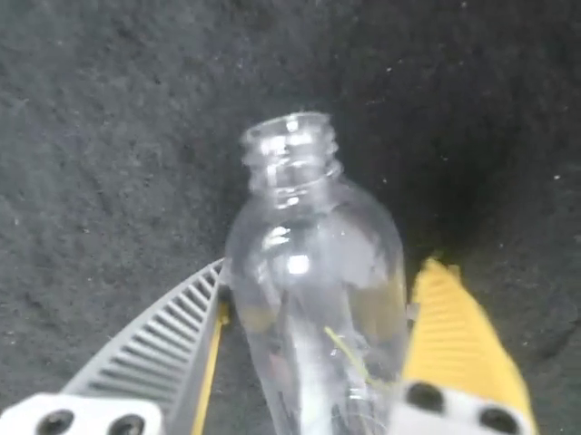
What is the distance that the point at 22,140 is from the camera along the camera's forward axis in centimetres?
11.2

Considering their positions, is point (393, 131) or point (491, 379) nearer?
point (491, 379)

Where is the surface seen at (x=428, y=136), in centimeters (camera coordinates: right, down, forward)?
(4.0, -2.0, 11.1)

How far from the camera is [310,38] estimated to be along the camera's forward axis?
0.102 m

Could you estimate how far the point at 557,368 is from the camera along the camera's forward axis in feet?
0.477

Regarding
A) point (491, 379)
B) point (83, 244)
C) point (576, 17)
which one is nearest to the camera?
point (491, 379)

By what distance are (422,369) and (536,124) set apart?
0.072 meters

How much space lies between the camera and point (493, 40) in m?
0.102

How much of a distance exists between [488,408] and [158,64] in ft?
0.339

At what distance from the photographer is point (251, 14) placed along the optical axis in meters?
0.100

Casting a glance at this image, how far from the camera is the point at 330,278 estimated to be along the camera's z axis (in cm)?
9.7

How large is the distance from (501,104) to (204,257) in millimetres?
93

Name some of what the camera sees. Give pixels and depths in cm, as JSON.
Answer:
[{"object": "open-necked bottle", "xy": [304, 227], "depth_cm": 9.9}]

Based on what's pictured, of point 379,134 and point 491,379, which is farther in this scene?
point 379,134

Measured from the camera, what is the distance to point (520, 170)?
11.5cm

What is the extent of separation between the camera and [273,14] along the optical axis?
0.100 metres

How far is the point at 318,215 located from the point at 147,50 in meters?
0.059

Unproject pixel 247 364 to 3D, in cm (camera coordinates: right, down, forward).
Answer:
(-1.2, 5.3, 14.5)
